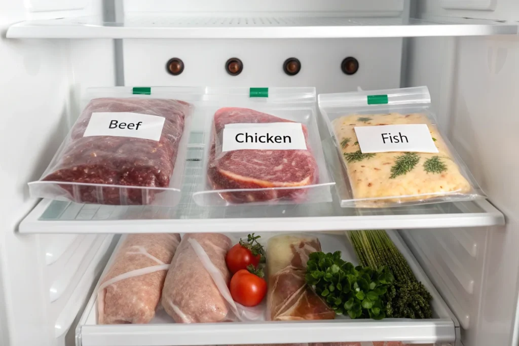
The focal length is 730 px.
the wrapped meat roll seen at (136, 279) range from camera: 101.1 cm
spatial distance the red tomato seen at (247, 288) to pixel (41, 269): 27.6 cm
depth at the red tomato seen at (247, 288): 101.2 cm
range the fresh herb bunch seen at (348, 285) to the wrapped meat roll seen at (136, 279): 29.2 cm
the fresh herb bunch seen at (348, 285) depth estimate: 98.1 cm
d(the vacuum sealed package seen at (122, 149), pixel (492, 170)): 47.0 cm
